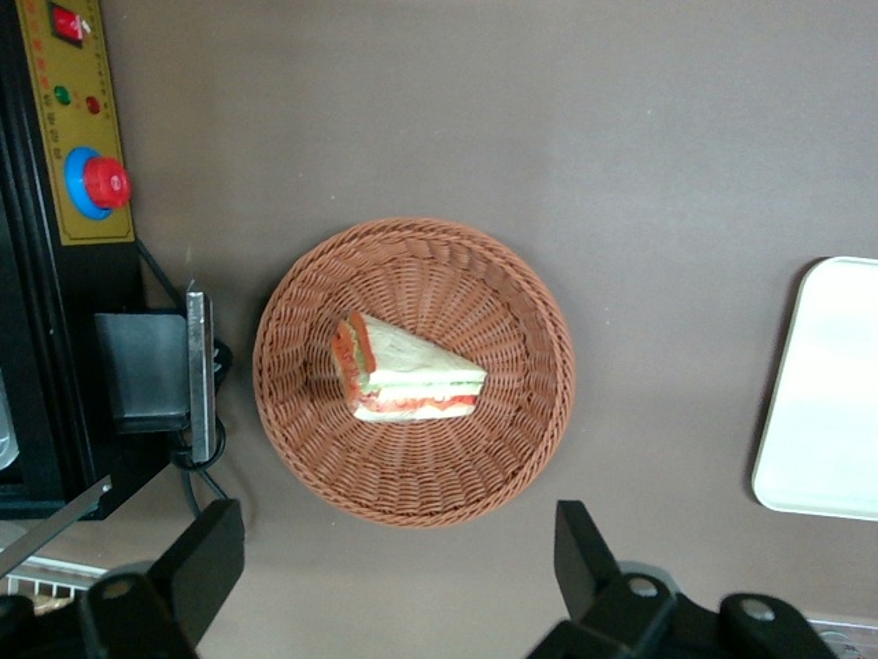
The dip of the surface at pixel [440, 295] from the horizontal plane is 6°.
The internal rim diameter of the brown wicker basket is 27.3 cm.
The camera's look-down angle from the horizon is 78°.
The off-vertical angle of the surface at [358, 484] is 34°.
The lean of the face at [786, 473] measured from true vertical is 90°.
